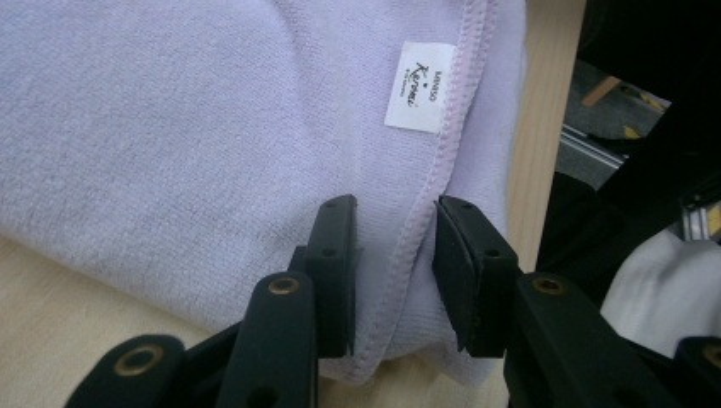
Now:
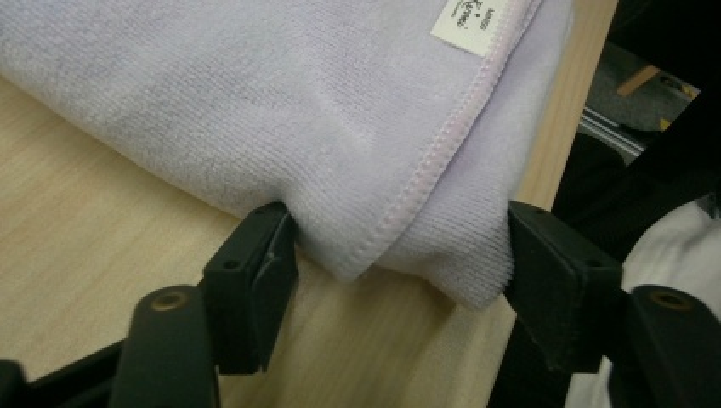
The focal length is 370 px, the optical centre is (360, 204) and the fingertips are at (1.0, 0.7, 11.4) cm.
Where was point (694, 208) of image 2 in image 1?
[666, 235]
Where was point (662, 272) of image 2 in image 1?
[641, 309]
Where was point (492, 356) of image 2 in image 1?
out of view
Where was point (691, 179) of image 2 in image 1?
[659, 208]
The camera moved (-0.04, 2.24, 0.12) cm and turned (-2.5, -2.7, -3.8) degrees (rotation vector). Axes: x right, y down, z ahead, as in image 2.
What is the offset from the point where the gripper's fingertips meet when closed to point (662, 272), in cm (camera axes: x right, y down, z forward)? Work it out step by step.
Match in image 1: (641, 309)
Lens distortion: small
Corrected for the turn = (641, 309) rotated by (2.5, 2.7, 3.8) degrees = (658, 315)
Disparity in y = 315 - 272 = 43 px
Pixels from centre = 315 - 204 = 111 px
Depth = (focal length * move down - pixels from centre * move ahead) / disparity = (370 * 2.24 - 111 * 0.12) / 43 = (828.8 - 13.32) / 43 = 815.48 / 43 = 19.0 cm
Right of the camera ≈ 15.7 cm
Down from the camera ≈ 3.6 cm
From the fingertips = (right, down, depth) - fingertips = (15.7, 3.6, 19.0) - (1.0, 0.7, 11.4) = (14.7, 2.9, 7.6) cm
Would closing now pinch that exact spot? no
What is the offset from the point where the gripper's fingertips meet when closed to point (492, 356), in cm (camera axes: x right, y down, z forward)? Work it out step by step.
Match in image 1: out of view, so can't triangulate
Depth ≈ 12.6 cm
Right of the camera = (x - centre x) * depth / focal length = (492 - 360) * 12.6 / 370 = 4.5 cm
Down from the camera = (y - centre y) * depth / focal length = (356 - 204) * 12.6 / 370 = 5.2 cm
From the fingertips = (right, down, depth) - fingertips = (4.5, 5.2, 12.6) - (1.0, 0.7, 11.4) = (3.5, 4.5, 1.2) cm
Would closing now pinch that exact spot? no
